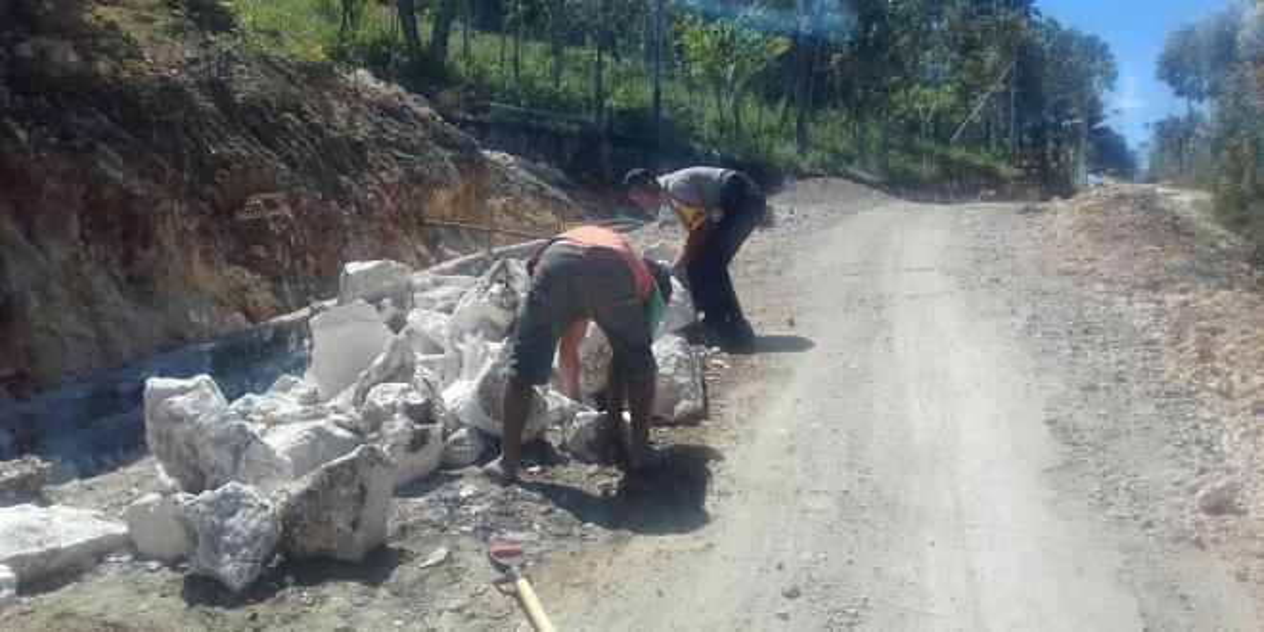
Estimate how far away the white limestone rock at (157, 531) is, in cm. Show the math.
Edges: (157, 492), (157, 560)
True size: about 28.3 cm
Apparent size = 560 - 492 = 68 px
Focal length: about 1280 px
Distance from the camera = focal length * true size / apparent size = 1280 * 28.3 / 68 = 532.7 cm
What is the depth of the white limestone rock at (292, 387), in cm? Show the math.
Edges: (271, 384), (319, 400)
True size: about 29.5 cm
Apparent size = sqrt((319 - 271)^2 + (400 - 384)^2) = 51 px
Distance from the camera = focal length * true size / apparent size = 1280 * 29.5 / 51 = 740.4 cm
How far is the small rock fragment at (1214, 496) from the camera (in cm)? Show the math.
Edges: (1194, 498), (1239, 498)
True size: about 19.9 cm
Apparent size = 1239 - 1194 = 45 px
Distance from the camera = focal length * true size / apparent size = 1280 * 19.9 / 45 = 566.0 cm
